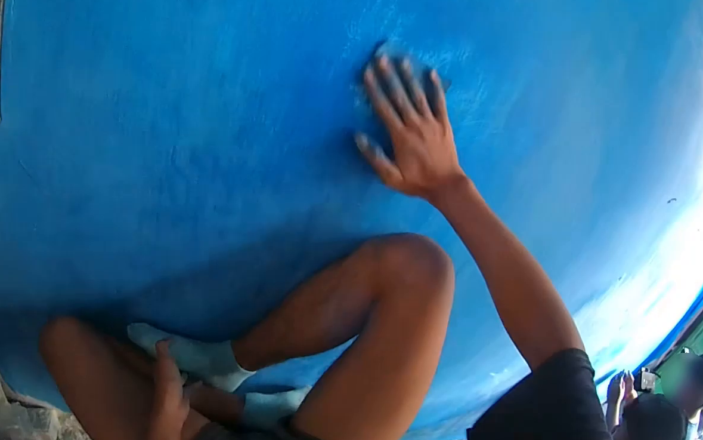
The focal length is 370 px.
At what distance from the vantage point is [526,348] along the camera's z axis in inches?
14.40

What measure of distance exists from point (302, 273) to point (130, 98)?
1.121ft

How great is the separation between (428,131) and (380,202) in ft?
0.401

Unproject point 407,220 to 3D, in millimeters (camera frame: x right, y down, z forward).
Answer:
(78, 0, 508)

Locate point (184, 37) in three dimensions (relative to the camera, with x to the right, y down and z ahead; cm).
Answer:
(-16.7, -19.1, 31.8)

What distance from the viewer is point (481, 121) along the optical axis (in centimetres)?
43.8

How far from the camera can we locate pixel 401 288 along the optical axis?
0.449 metres

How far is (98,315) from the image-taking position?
0.489 meters

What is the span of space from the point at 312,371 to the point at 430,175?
0.460 m

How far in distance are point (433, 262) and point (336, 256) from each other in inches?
5.77

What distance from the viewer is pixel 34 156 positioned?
0.339 m

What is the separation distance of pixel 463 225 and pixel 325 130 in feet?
0.633

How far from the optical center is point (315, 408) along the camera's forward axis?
0.479m

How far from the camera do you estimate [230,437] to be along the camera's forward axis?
0.458m

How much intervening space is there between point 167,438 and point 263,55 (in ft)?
1.600

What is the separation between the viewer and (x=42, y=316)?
47.3cm

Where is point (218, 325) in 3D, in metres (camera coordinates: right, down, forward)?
(-0.214, 0.177, 0.561)

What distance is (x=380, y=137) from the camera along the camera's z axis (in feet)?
1.357
